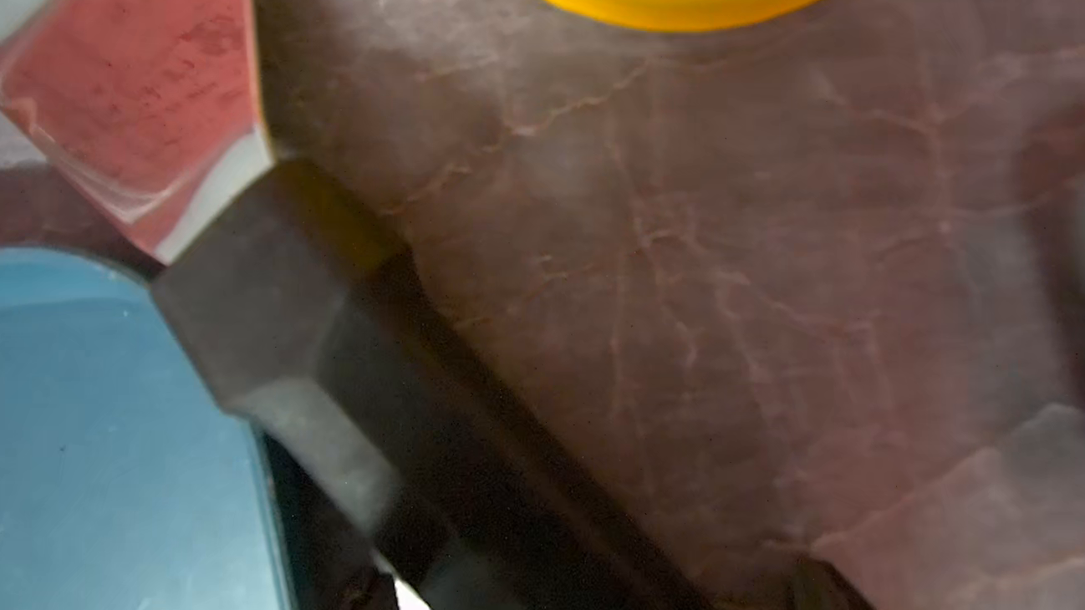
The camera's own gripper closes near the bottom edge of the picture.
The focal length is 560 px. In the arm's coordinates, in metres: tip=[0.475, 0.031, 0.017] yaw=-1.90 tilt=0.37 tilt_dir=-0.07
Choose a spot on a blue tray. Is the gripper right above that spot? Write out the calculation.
Blue tray: at (44, 605)
Going straight down, the gripper lands at: (586, 600)
Error right in the image ≈ -0.104 m
Error up in the image ≈ -0.010 m
Image right, in the arm's axes = (cos(yaw), sin(yaw)) = (cos(-1.90), sin(-1.90)) = (-0.323, -0.946)
Image up, in the arm's axes = (-sin(yaw), cos(yaw)) = (0.946, -0.323)
Move = error right · image right + error up · image up = -0.104 · (-0.323, -0.946) + (-0.010) · (0.946, -0.323) = (0.024, 0.102) m
Goal = tip + move = (0.475, 0.031) + (0.024, 0.102) = (0.499, 0.133) m
Distance to move = √(0.024² + 0.102²) = 0.105 m
Lined up (within 0.02 m)? 0.105 ≥ 0.02, so no
